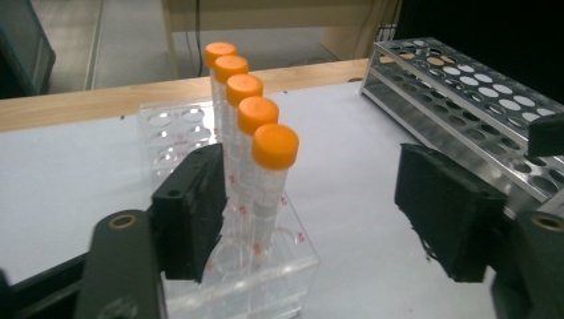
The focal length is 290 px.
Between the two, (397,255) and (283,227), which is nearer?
(283,227)

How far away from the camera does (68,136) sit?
0.29m

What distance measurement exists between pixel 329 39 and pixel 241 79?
2.19 meters

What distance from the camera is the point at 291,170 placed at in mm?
284

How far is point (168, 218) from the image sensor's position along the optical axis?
0.233 ft

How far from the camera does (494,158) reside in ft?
0.84

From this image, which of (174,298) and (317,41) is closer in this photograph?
(174,298)

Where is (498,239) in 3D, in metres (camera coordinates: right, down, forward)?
(0.052, 0.019, 0.069)

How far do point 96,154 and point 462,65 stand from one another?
0.40 meters

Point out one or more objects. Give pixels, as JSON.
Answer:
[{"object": "transparent rack", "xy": [266, 279]}, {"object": "clear tubes", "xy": [265, 200]}]

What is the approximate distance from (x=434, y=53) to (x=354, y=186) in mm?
203

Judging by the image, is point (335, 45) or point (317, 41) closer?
point (335, 45)

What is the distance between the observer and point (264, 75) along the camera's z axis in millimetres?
460

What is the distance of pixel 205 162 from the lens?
8.8 centimetres

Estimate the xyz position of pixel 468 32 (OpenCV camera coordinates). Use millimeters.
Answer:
(742, -505, 1136)

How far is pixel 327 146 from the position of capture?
315 mm

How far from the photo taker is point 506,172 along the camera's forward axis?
0.25 m

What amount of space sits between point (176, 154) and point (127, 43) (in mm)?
2239
